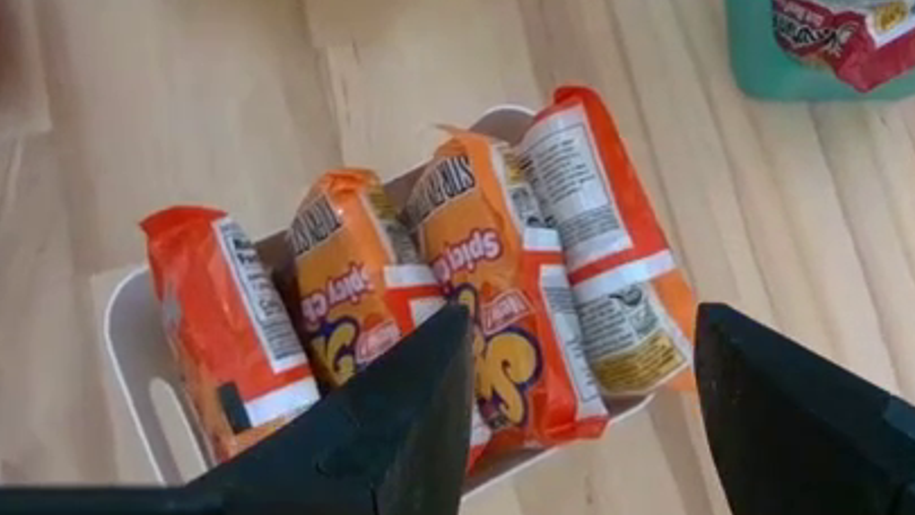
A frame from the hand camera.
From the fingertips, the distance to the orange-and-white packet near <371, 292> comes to 158 millimeters.
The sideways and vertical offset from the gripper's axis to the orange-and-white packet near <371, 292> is 64 millimeters left and 61 millimeters down.
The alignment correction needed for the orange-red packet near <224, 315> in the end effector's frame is 104 millimeters left and 56 millimeters down.
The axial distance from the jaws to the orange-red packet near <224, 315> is 106 millimeters.
